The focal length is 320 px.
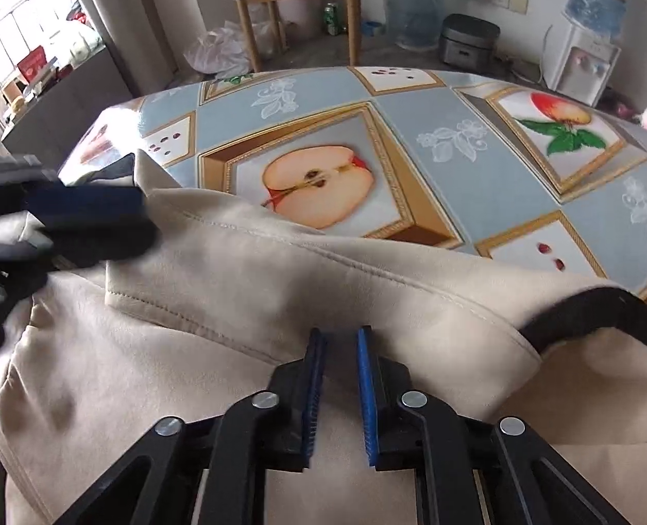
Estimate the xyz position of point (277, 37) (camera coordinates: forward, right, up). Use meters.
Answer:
(1.035, -0.199, 0.910)

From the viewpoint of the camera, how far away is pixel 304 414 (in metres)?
0.07

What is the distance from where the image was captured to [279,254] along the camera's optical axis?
0.374 ft

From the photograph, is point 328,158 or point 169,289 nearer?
point 169,289

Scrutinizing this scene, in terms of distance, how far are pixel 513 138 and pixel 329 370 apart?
0.568 feet

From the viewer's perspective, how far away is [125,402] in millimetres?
103

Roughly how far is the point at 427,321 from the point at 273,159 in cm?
13.5

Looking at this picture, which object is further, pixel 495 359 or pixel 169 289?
pixel 169 289

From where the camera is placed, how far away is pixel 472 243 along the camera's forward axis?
0.13 m

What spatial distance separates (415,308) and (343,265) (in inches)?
1.14

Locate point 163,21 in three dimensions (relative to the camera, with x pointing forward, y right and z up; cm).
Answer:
(91.2, -69.5, 101.2)

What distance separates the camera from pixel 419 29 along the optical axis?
956mm

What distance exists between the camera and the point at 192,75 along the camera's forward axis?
3.510ft

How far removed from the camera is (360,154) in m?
0.17

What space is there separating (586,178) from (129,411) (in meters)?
0.26

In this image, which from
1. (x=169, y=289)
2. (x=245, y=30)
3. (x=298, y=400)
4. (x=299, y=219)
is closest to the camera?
(x=298, y=400)

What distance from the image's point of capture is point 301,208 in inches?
6.41

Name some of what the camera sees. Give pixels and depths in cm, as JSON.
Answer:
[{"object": "soft beige suede-like garment", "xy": [230, 297], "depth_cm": 11.5}]
